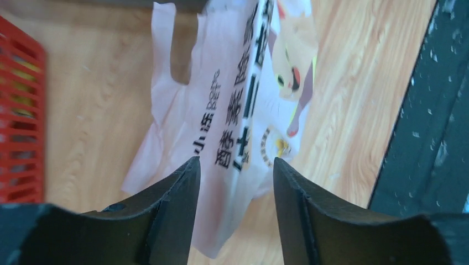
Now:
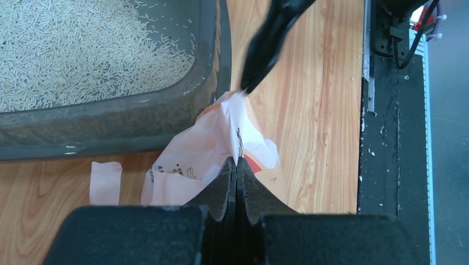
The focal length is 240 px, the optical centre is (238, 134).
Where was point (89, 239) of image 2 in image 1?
on the gripper
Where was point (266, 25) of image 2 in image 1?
moved
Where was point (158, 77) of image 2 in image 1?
out of view
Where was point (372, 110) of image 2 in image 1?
[450, 9]
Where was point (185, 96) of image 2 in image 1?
out of view
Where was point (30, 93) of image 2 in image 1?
out of view
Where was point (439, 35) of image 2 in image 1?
out of view
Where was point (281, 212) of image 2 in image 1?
on the gripper
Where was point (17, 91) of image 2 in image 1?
out of view
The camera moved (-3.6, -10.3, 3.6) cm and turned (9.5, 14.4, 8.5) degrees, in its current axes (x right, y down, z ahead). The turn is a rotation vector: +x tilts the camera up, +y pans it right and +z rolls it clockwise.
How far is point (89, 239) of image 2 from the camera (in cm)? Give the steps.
Match in image 1: it moves with the camera, so can't triangulate
Depth by eye ≈ 3.1 cm
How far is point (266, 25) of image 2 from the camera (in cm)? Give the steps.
Match in image 1: it moved, so can't triangulate
Depth by eye ≈ 9.8 cm
